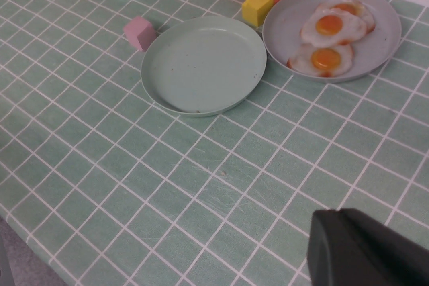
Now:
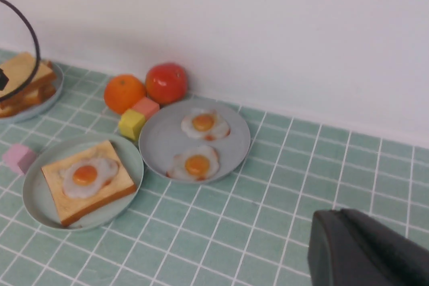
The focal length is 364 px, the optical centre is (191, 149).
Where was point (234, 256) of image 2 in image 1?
[357, 164]
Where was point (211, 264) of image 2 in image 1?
[328, 167]
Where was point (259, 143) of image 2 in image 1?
[409, 43]
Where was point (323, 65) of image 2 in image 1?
out of view
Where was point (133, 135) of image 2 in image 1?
[256, 21]
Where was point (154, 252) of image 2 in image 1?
[265, 144]
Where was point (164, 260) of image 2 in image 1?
[275, 154]
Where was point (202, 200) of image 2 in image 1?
[327, 99]
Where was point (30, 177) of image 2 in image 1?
[149, 56]
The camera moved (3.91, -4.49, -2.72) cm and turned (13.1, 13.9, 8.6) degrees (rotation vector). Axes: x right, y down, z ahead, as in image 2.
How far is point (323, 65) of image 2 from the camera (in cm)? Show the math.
Same point in image 1: out of view, so can't triangulate
Estimated depth ~ 56.7 cm
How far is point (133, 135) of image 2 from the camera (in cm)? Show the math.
Same point in image 1: (256, 21)
Lens distortion: small
Corrected for the turn = (256, 21) rotated by (-13.1, -13.9, -8.6) degrees = (153, 108)
Parallax in y = 108 - 135 = -27 px
Pixels from centre = 108 - 149 = -41 px
Depth = (focal length * move down - pixels from centre * move ahead) / parallax = (364 * (-4.49) - (-41) * (-2.72)) / (-27) = (-1634.36 - 111.52) / (-27) = -1745.88 / (-27) = 64.7 cm
